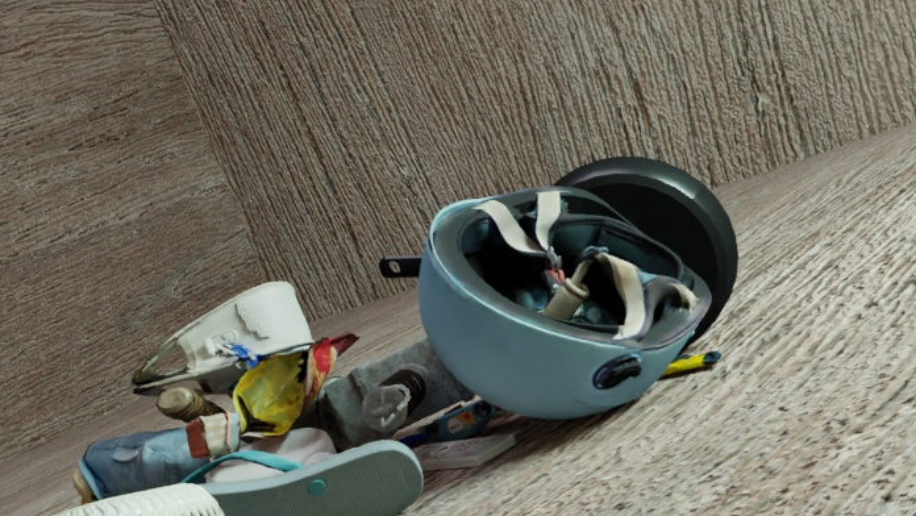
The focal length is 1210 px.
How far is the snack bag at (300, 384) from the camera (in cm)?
120.6
